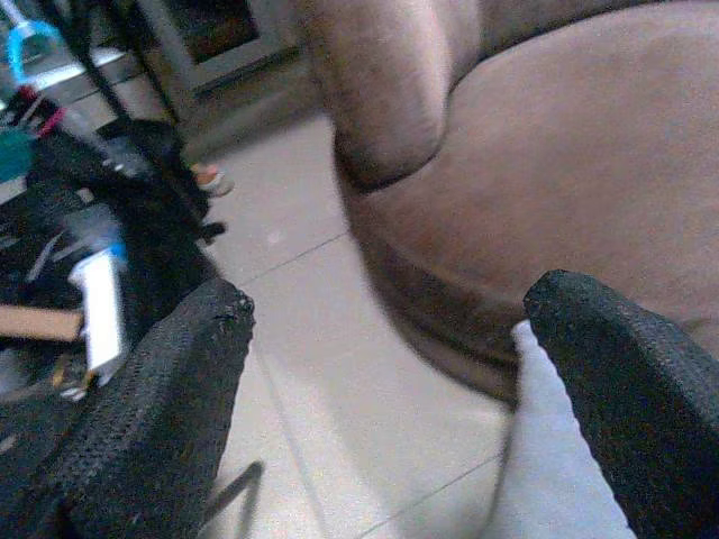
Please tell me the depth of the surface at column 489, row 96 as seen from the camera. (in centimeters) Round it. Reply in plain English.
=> The depth is 62 cm.
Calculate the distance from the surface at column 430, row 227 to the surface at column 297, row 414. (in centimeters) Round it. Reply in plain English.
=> About 46 cm apart.
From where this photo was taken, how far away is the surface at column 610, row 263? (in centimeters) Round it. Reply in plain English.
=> Close to 42 cm.
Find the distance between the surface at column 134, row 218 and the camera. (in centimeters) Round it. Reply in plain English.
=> The surface at column 134, row 218 sits about 93 cm away.
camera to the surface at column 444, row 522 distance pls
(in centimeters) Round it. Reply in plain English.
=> It's 65 cm away.
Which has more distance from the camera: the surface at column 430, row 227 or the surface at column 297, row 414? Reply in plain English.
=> I'd go with the surface at column 297, row 414.
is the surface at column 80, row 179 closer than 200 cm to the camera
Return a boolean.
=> True
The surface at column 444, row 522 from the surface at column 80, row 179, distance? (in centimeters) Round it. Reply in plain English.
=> About 90 cm apart.
